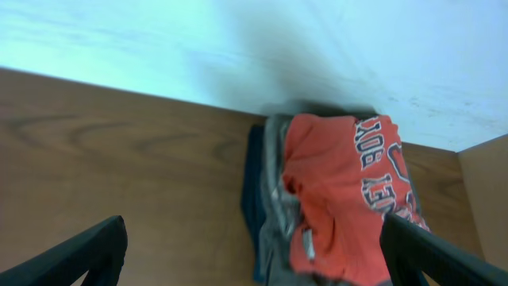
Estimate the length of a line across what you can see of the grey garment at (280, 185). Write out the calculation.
True size ≈ 18.1 cm
Edges: (275, 115), (285, 237)
Apparent size = √((285 - 275)² + (237 - 115)²) = 122 px
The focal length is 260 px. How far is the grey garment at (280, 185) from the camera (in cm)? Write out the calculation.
Depth = focal length × true size / apparent size = 260 × 18.1 / 122 = 38.6 cm
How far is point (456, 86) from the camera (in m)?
0.398
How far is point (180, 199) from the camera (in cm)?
42.9
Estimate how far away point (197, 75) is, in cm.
42.6
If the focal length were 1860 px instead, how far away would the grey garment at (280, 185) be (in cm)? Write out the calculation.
Depth = focal length × true size / apparent size = 1860 × 18.1 / 122 = 276.0 cm
